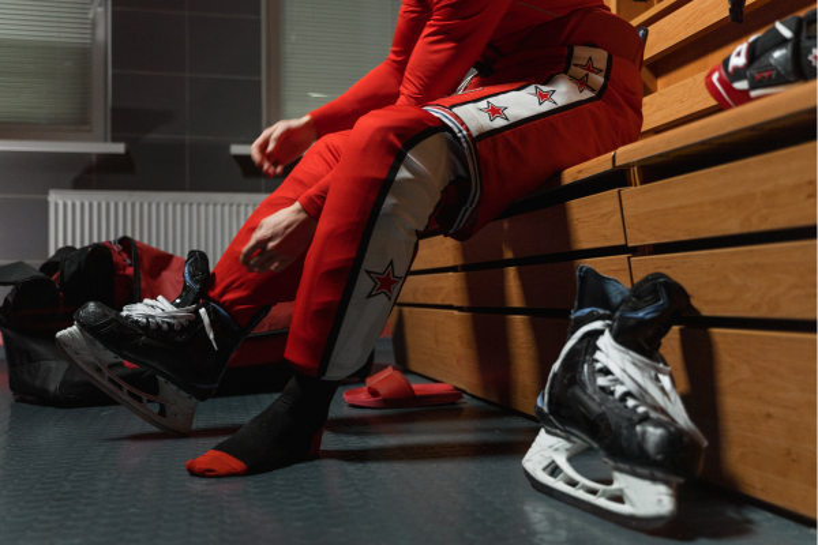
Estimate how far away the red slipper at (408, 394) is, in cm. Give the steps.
Edge pixels: (343, 392), (461, 392)
Actual span parallel to the image plane ≈ 23.8 cm
Span in pixels = 461 - 343 = 118 px
Focal length ≈ 610 px
Distance = focal length · actual span / span in pixels = 610 · 23.8 / 118 = 123.0 cm
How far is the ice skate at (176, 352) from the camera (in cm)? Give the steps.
Edge pixels: (204, 253), (95, 384)
Actual span parallel to the image plane ≈ 25.0 cm
Span in pixels = √((204 - 95)² + (384 - 253)²) = 170 px
Distance = focal length · actual span / span in pixels = 610 · 25.0 / 170 = 89.7 cm
